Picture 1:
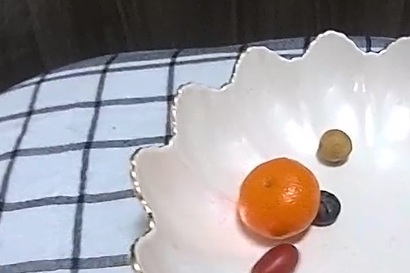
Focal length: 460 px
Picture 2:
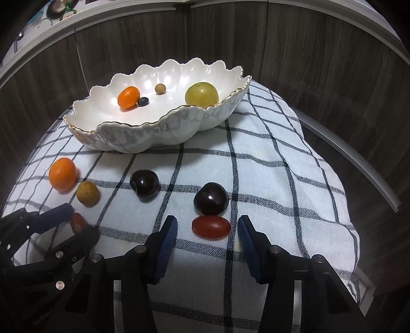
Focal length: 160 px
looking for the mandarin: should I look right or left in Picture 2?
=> Left
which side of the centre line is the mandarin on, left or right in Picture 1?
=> Right
